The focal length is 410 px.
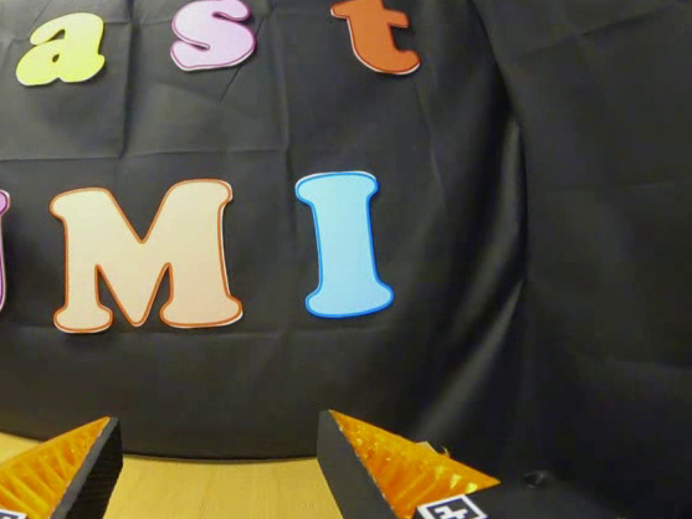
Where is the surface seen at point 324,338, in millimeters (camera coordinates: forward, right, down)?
(735, -35, 167)

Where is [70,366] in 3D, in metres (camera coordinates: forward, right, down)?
(0.598, -0.509, 0.249)

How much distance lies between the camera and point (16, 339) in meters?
0.556

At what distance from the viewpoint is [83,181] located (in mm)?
609

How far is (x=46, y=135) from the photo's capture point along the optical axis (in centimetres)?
58.3

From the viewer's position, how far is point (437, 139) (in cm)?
82.9

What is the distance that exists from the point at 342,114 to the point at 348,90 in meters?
0.074

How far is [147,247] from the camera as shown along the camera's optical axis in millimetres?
651

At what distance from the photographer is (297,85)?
75.8 cm

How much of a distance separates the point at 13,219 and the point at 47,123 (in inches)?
9.52

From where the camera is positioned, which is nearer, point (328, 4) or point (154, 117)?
point (154, 117)

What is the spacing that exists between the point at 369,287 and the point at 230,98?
51.0 cm

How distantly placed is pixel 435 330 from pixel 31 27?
1238 millimetres

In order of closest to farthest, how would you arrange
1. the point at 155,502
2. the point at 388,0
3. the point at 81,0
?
the point at 155,502 → the point at 81,0 → the point at 388,0

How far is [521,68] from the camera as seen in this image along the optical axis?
0.838 meters

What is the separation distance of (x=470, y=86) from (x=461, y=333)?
0.647 metres

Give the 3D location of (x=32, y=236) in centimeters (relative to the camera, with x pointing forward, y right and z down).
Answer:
(56.8, -57.6, -4.6)

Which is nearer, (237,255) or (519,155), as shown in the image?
(237,255)

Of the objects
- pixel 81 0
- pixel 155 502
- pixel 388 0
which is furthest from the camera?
pixel 388 0

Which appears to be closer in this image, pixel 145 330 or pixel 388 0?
pixel 145 330

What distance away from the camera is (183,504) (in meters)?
0.527

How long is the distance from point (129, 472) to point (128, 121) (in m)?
0.816

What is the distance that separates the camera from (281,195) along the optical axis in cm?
73.5
